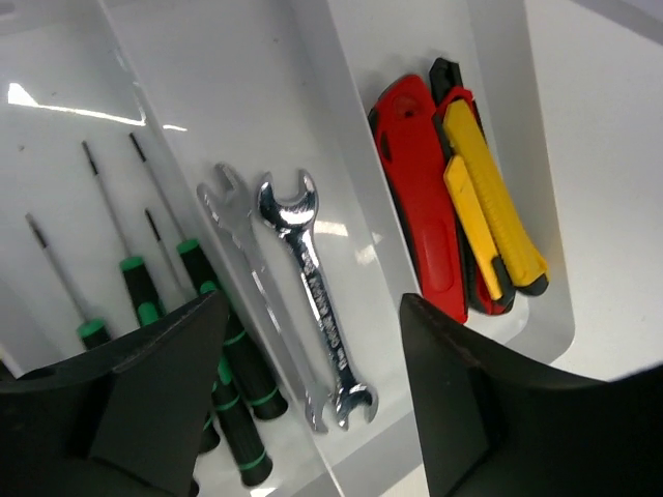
From the lens, point x=286, y=303 is about 20.6 centimeters away.
From the lens, point x=485, y=355 is about 8.6 centimeters away.
From the lens, point x=381, y=273 is about 22.6 centimeters away.
From the lens, point x=223, y=376 is about 18.9 centimeters away.
From the lens, point x=178, y=351 is about 10.4 centimeters away.
From the lens, point x=51, y=76 is about 14.8 centimeters away.
The distance between the lens and point x=164, y=287 is 17.9 centimeters.
